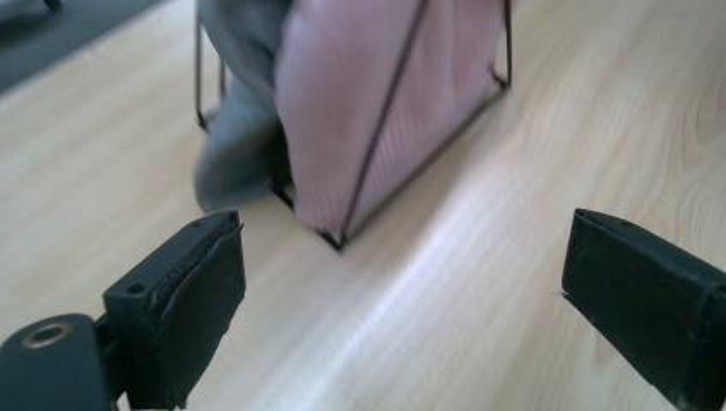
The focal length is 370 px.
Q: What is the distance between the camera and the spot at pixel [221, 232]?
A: About 8.6 cm.
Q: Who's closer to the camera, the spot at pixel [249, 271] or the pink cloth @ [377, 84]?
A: Should be the pink cloth @ [377, 84].
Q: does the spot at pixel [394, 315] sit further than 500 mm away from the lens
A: no
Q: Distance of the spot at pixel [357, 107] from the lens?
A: Roughly 15.9 cm from the viewpoint.
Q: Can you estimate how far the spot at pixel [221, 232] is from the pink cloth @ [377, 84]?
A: ~10.0 cm
